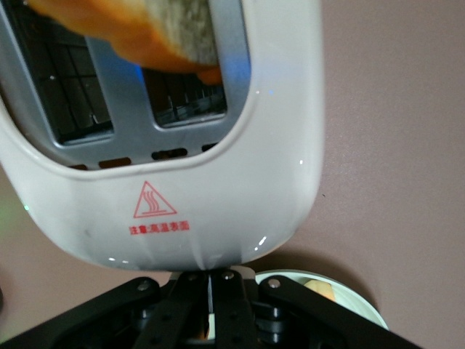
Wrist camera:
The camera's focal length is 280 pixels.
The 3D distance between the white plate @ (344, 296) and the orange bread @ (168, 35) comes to 28.4 cm.
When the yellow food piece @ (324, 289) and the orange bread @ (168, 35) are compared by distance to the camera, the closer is the orange bread.
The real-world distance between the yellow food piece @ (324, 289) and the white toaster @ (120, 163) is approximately 24.8 cm.
